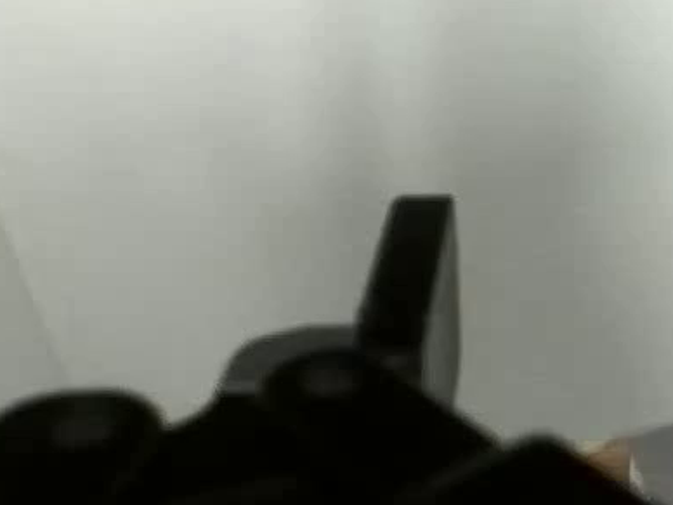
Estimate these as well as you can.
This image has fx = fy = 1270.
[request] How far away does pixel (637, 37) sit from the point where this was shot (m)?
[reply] Roughly 0.444 m.
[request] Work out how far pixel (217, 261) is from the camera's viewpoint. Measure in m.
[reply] Roughly 0.472 m.
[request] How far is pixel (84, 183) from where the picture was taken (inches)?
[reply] Roughly 17.6 in.
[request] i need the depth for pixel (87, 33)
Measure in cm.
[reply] Roughly 41.8 cm.
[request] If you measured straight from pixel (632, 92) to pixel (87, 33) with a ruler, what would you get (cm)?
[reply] Roughly 18.7 cm.
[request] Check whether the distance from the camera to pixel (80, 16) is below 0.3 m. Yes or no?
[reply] No.
